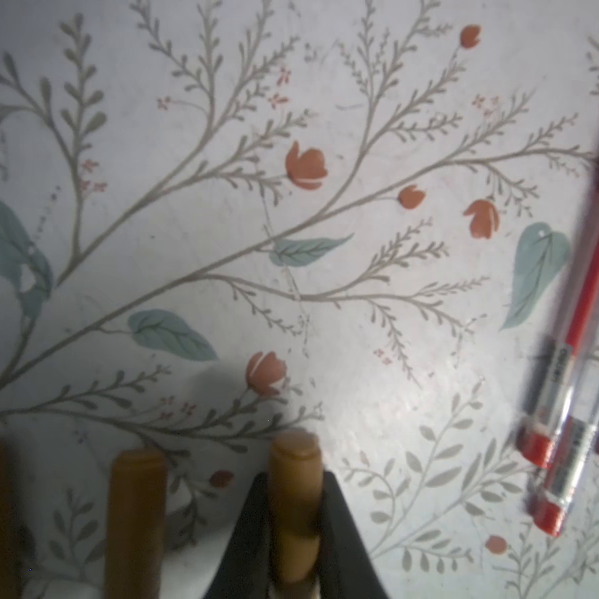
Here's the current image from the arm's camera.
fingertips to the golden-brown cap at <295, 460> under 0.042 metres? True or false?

True

